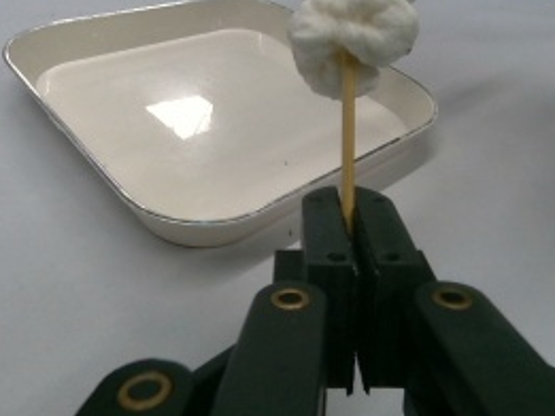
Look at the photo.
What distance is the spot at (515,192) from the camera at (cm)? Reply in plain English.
Looks like 19.8 centimetres.
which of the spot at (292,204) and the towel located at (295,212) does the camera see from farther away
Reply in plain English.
I don't see the towel anywhere in the frame.
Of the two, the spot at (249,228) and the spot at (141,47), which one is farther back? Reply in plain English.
The spot at (141,47), I'd say.
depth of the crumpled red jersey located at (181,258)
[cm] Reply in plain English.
I don't see the crumpled red jersey anywhere in the frame.
